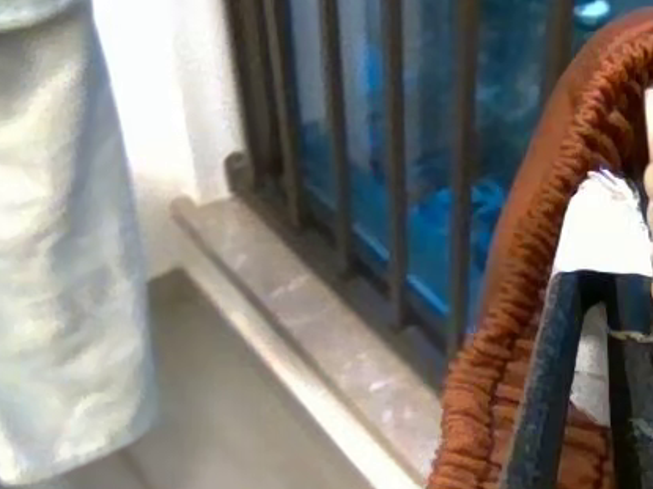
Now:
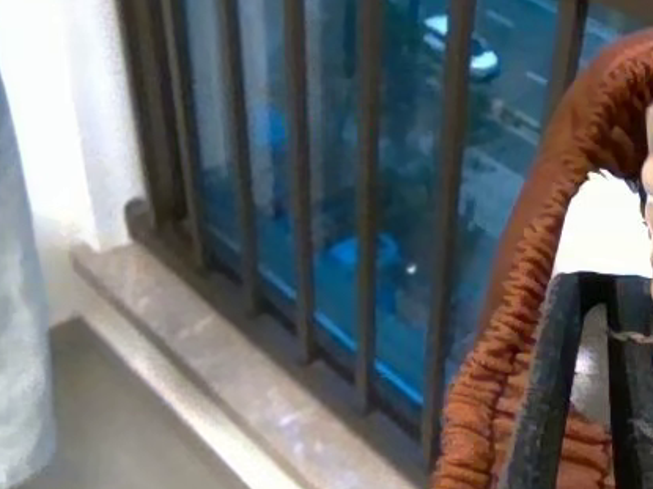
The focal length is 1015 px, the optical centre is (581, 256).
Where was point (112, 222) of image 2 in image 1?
[212, 176]
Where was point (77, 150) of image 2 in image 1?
[175, 106]
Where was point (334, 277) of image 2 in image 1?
[428, 238]
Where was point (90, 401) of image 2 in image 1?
[189, 356]
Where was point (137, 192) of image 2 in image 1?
[237, 146]
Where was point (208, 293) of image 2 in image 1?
[304, 251]
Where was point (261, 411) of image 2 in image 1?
[352, 375]
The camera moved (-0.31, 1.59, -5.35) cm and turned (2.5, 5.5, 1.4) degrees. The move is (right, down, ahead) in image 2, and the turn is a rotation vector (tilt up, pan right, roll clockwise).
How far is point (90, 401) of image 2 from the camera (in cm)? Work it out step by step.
In image 1: (189, 356)
Lens distortion: small
Corrected for the turn = (189, 356) rotated by (-2.5, -5.5, -1.4) degrees = (73, 418)
Shift in x = 73 - 90 = -17 px
Pixels from centre = 73 - 581 = -508 px
Depth = (focal length × move right - pixels from centre × move ahead) / shift = (1015 × (-0.31) - (-508) × (-5.35)) / (-17) = (-314.65 - 2717.8) / (-17) = -3032.45 / (-17) = 178.4 cm
